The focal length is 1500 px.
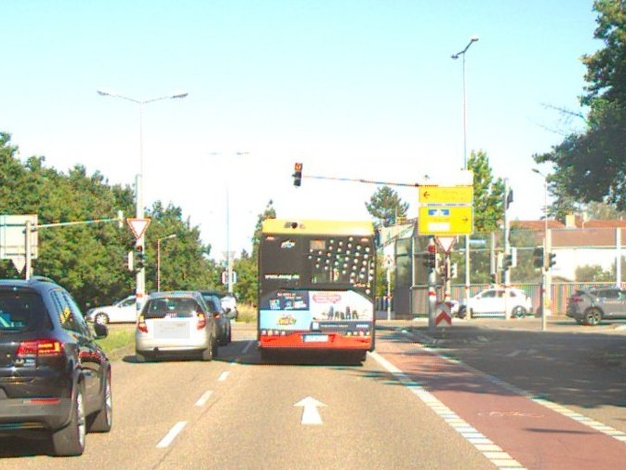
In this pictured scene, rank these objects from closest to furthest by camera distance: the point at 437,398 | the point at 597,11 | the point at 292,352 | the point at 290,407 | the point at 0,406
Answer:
the point at 0,406 → the point at 290,407 → the point at 437,398 → the point at 292,352 → the point at 597,11

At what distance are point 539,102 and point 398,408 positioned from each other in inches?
702

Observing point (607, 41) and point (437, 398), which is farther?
point (607, 41)

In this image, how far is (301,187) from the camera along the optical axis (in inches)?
2173

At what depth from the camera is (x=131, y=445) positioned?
15577mm

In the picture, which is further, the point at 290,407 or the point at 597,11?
the point at 597,11

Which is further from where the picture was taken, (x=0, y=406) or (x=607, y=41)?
(x=607, y=41)

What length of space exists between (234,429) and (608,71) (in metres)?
21.3

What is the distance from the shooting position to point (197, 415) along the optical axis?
1937cm

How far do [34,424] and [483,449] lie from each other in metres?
4.61

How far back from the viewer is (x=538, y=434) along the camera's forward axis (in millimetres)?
17047

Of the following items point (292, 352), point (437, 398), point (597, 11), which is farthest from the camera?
point (597, 11)

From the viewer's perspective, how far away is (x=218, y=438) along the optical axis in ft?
52.5

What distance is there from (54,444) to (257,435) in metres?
3.31

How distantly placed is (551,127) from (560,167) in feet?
3.23

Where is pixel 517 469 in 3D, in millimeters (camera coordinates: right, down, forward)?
(1866, 2038, 13584)

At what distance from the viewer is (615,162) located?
1427 inches

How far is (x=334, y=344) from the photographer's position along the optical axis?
3206 cm

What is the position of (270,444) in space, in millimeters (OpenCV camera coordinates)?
(-440, 2074, 15575)

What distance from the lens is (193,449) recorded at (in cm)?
1491

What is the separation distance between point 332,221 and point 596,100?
7.78 m

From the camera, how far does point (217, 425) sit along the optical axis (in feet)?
58.5

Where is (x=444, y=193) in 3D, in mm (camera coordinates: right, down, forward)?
(4844, -1475, 55230)
